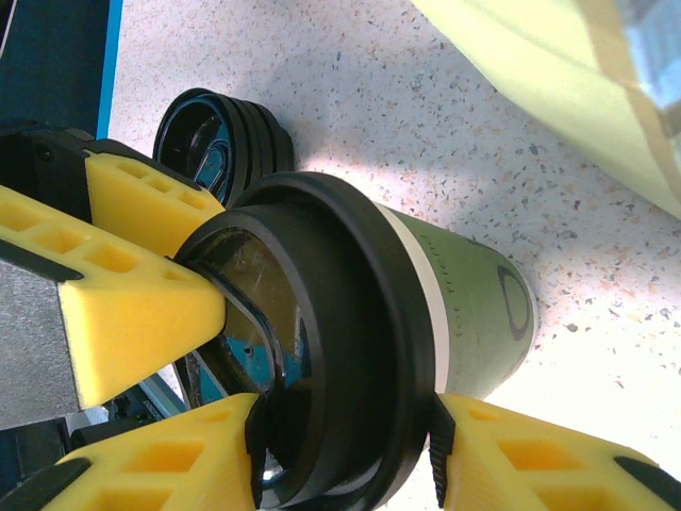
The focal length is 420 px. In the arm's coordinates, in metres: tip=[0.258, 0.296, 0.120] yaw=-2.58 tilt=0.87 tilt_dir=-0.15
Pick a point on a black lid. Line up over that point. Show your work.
Black lid: at (351, 319)
Going straight down, the gripper lands at: (348, 414)
Error right in the image ≈ 0.009 m
Error up in the image ≈ 0.022 m
Image right, in the arm's axes = (cos(yaw), sin(yaw)) = (cos(-2.58), sin(-2.58)) = (-0.846, -0.533)
Image up, in the arm's axes = (-sin(yaw), cos(yaw)) = (0.533, -0.846)
Move = error right * image right + error up * image up = 0.009 * (-0.846, -0.533) + 0.022 * (0.533, -0.846) = (0.004, -0.023) m
Goal = tip + move = (0.258, 0.296) + (0.004, -0.023) = (0.262, 0.273) m
Distance to move = sqrt(0.004^2 + (-0.023)^2) = 0.023 m
Lined up before moving (within 0.02 m)? 0.023 >= 0.02, so no
